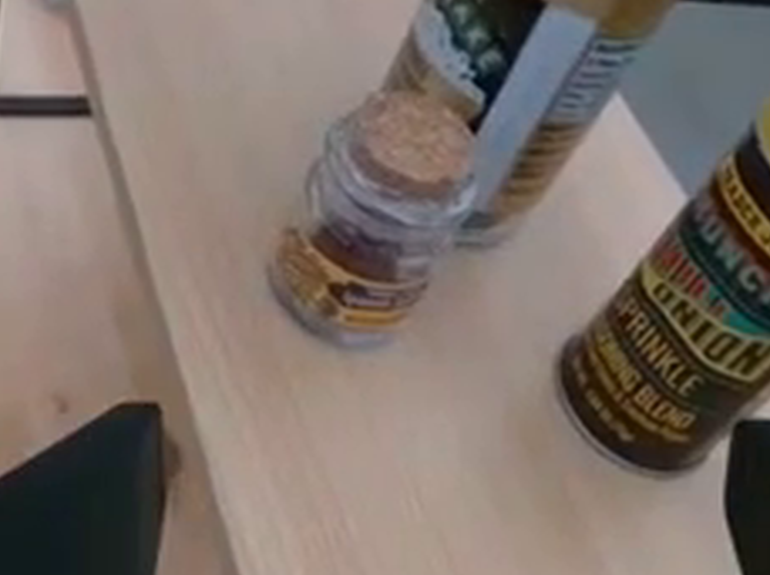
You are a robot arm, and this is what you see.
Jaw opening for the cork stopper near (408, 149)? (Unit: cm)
2.7 cm.
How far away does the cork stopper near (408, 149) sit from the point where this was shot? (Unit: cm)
25.5 cm.
